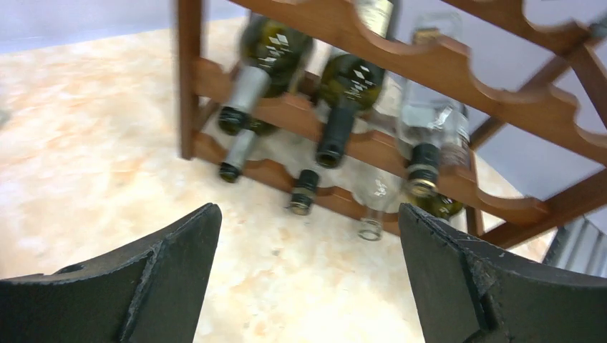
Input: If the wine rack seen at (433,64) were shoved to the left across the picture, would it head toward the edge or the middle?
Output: the middle
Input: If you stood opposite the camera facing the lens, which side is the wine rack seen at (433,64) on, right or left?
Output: left
